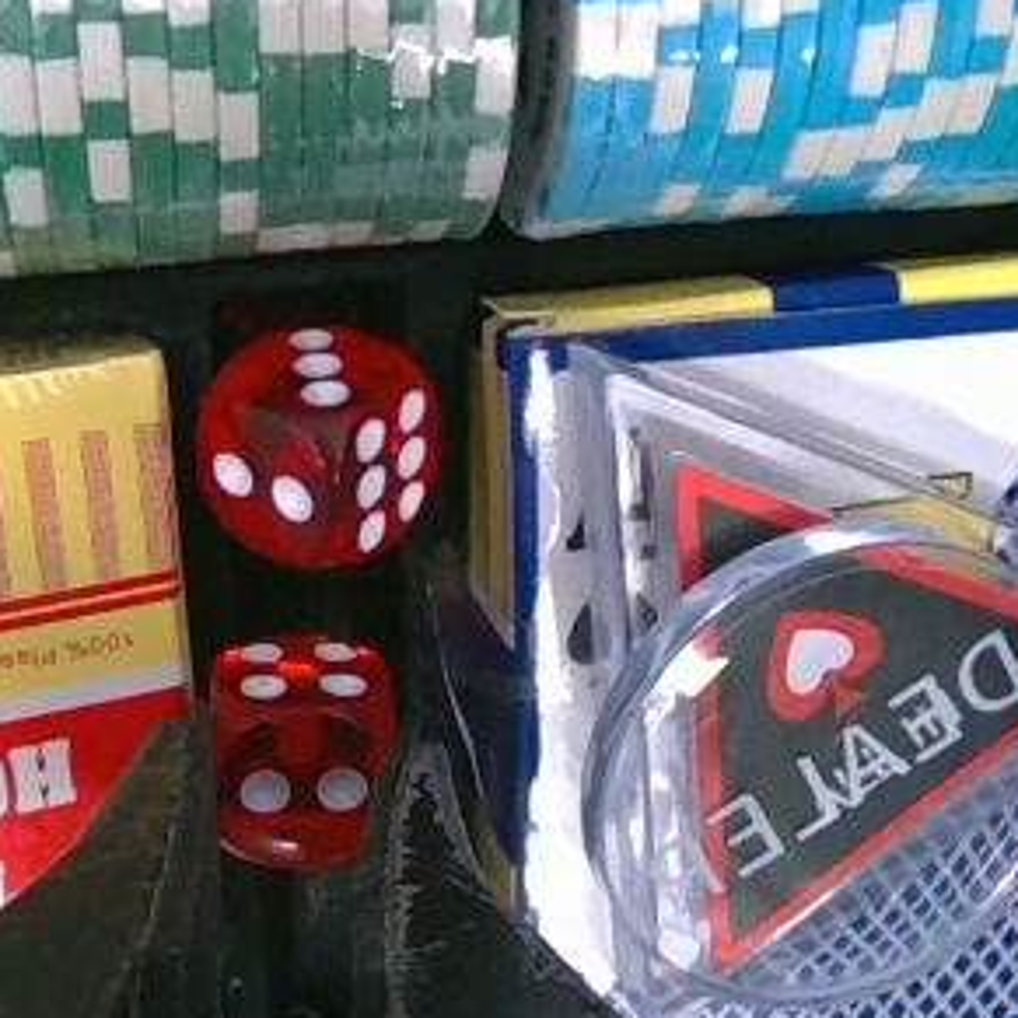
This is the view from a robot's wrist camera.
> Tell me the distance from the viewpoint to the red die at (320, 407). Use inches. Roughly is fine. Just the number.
5
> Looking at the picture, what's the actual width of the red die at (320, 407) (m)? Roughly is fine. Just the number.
0.02
